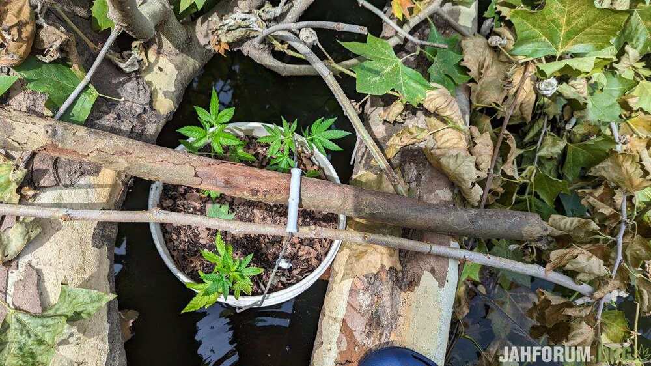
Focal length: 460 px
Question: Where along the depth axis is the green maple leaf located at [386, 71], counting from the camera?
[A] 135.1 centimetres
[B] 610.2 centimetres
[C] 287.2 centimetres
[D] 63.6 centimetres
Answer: D

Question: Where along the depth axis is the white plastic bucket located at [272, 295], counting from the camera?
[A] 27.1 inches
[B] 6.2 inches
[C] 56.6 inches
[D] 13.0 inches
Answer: A

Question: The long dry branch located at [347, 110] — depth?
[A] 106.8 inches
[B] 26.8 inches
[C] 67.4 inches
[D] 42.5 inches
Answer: B

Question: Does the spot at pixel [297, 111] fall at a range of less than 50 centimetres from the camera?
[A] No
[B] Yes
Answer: A

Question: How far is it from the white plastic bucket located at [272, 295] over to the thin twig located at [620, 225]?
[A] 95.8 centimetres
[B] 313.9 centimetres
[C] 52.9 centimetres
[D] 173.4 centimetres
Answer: C

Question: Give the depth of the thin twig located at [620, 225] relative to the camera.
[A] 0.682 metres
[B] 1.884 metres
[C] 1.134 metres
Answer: A

